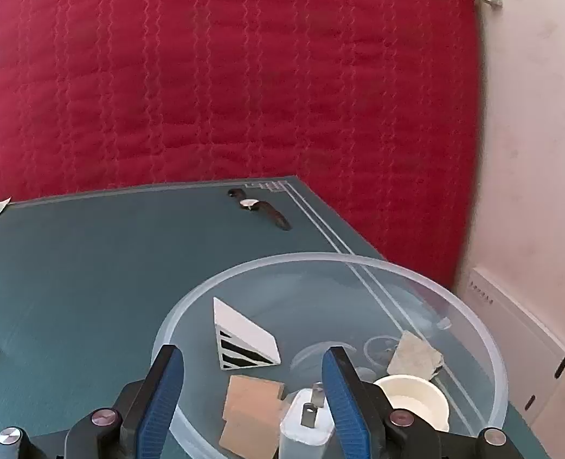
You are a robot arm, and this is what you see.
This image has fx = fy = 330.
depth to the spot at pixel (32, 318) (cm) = 23.5
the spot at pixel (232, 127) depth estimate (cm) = 63.7
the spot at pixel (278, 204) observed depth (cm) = 52.8
